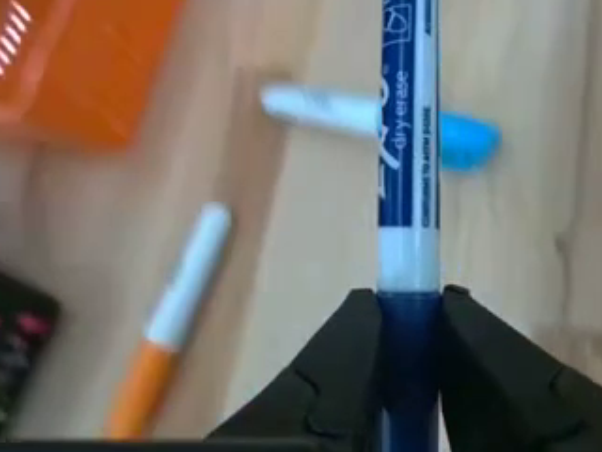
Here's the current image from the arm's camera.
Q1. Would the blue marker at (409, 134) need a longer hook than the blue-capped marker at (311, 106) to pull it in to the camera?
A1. no

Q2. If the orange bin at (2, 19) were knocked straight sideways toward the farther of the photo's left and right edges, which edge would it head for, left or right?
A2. right

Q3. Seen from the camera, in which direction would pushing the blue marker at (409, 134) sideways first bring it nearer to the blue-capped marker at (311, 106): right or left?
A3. left

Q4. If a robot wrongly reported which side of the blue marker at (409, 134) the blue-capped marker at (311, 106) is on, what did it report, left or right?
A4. right

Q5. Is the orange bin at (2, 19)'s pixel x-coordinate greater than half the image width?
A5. no

